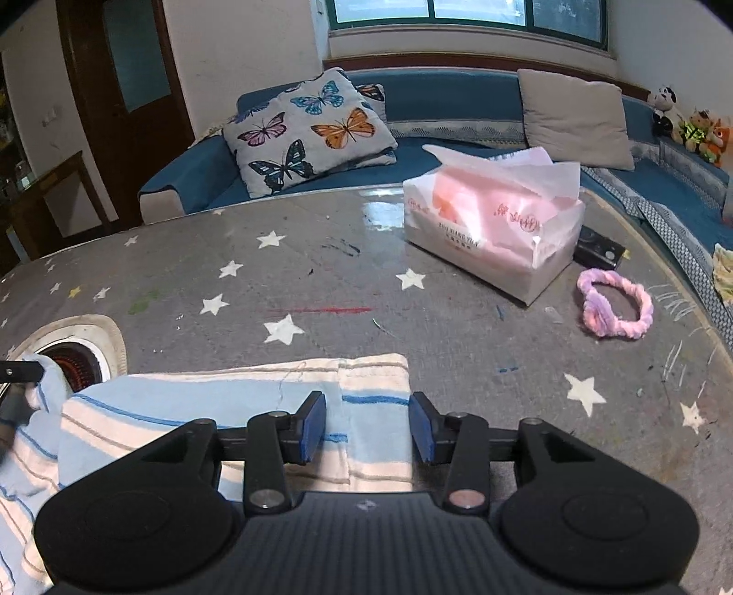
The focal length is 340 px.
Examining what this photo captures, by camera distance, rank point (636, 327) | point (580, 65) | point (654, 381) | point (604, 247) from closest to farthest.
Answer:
point (654, 381), point (636, 327), point (604, 247), point (580, 65)

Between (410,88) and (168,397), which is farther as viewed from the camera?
(410,88)

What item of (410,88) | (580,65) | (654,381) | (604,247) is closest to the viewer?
(654,381)

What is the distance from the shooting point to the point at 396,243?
11.08 inches

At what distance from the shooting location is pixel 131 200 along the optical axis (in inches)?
75.99

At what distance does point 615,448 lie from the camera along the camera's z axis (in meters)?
0.14

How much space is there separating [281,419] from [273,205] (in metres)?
0.32

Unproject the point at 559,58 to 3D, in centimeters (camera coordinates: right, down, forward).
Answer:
(125.8, -169.2, 145.7)

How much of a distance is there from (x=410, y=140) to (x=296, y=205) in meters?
1.27

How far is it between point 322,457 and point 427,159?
132.1 cm

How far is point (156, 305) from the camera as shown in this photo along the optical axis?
26.3 centimetres

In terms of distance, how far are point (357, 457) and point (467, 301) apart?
0.427 ft

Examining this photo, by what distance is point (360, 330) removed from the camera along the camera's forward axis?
0.22m

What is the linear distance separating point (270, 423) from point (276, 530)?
0.05 metres

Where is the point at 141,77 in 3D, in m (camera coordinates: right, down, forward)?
(-1.502, -1.605, 1.455)

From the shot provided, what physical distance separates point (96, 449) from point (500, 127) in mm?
1741

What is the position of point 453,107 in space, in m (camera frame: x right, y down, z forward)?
(0.401, -0.970, 1.317)

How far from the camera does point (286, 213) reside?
345 millimetres

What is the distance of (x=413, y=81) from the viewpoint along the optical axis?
126.0 cm

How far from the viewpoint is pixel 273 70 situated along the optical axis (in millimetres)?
1357

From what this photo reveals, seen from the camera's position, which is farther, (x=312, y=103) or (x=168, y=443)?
(x=312, y=103)

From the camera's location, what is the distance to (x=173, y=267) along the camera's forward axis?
0.996 feet

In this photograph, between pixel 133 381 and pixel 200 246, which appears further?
pixel 200 246
